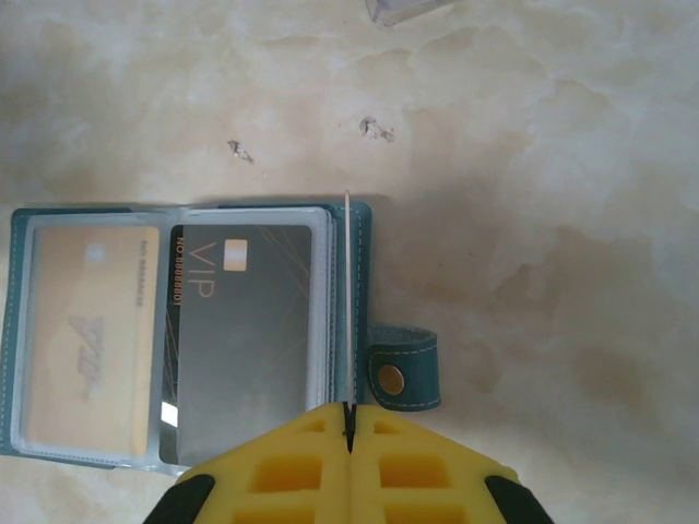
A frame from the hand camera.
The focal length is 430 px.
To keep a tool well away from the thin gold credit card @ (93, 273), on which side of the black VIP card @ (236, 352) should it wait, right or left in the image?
Right.
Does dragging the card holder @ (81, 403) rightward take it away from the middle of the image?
No.
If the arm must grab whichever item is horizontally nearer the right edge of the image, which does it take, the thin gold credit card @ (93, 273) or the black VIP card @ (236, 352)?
The black VIP card.
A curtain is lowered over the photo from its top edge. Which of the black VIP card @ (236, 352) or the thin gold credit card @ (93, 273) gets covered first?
The thin gold credit card.
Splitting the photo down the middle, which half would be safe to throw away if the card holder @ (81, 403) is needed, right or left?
Right.
